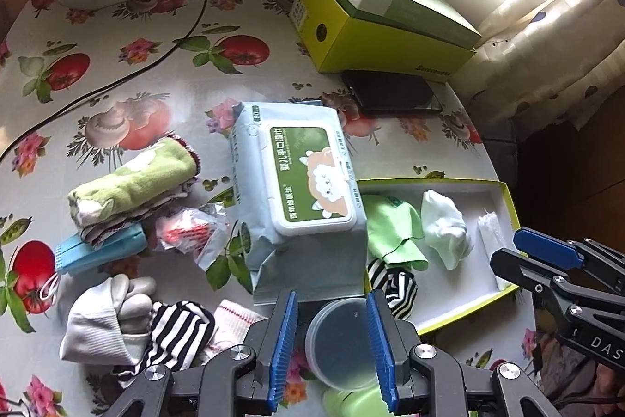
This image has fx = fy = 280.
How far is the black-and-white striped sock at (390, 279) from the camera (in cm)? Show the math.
True size: about 5.9 cm
Edges: (375, 259), (412, 307)
Size in pixels = sqrt((412 - 375)^2 + (307 - 259)^2) = 61 px
Distance = focal length * true size / size in pixels = 280 * 5.9 / 61 = 27.1 cm
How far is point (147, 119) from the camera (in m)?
0.235
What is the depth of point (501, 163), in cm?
72.8
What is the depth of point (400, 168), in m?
0.340
